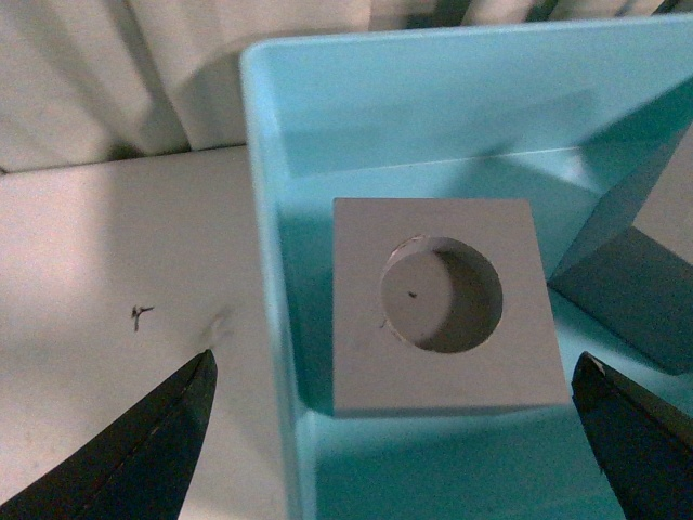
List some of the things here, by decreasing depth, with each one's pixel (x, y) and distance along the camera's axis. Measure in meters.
- blue plastic bin: [552, 116], 0.285 m
- beige curtain: [81, 81], 0.223 m
- gray block with hole: [630, 265], 0.214 m
- gray block with hole: [441, 306], 0.182 m

